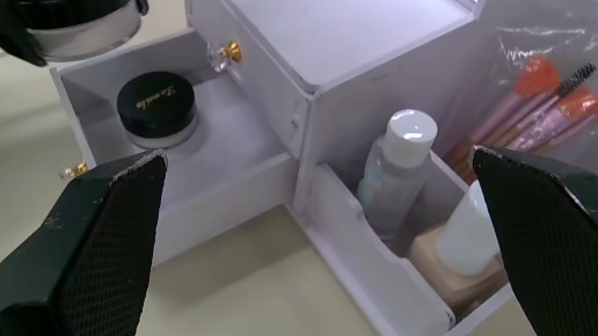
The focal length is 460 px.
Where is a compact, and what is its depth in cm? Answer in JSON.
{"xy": [157, 108], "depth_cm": 30.3}
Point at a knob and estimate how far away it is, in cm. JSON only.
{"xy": [228, 55], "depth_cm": 27.3}
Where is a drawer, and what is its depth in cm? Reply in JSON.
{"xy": [272, 93], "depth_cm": 24.9}
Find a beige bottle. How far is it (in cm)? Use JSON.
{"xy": [453, 255], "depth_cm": 20.6}
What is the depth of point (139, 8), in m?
0.233
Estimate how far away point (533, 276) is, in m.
0.079
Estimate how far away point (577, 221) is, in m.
0.068
